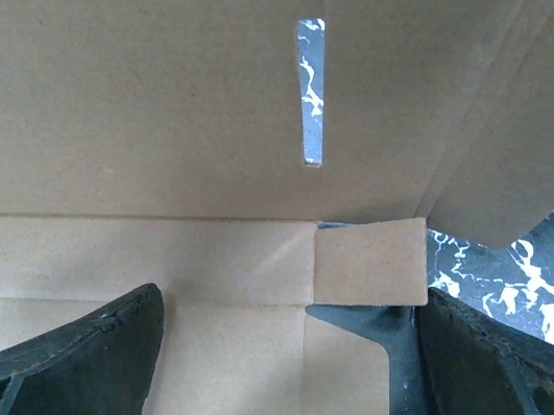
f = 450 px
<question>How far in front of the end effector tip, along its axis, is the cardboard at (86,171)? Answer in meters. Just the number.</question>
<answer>0.015</answer>
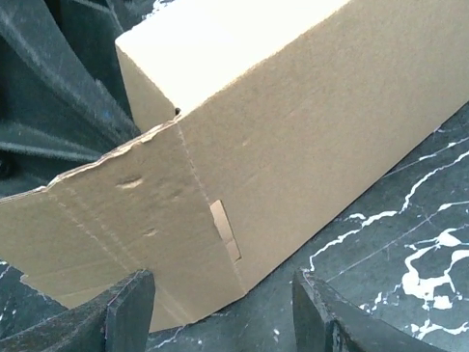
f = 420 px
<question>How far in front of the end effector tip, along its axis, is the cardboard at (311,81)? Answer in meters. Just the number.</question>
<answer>0.033</answer>
